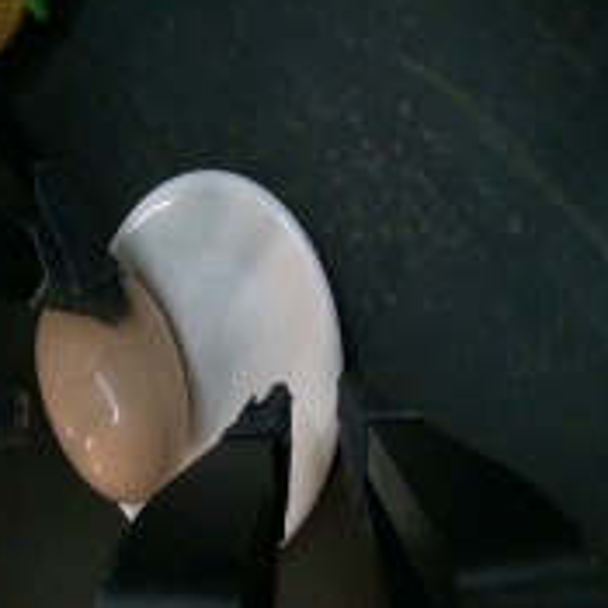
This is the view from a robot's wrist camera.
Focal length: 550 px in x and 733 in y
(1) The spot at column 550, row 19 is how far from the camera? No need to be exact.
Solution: Estimated at 15 cm.
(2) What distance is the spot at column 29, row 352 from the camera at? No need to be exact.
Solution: Looks like 23 cm.
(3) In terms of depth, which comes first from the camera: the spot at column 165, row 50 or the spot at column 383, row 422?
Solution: It looks like the spot at column 383, row 422 is nearer.
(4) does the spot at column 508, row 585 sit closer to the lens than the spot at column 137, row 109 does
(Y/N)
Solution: Y
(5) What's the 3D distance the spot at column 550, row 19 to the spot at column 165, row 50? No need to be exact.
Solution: It's about 13 cm.
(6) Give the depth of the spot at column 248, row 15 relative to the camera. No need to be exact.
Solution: 19 cm or so.
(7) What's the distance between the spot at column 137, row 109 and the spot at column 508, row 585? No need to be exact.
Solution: Just about 18 cm.
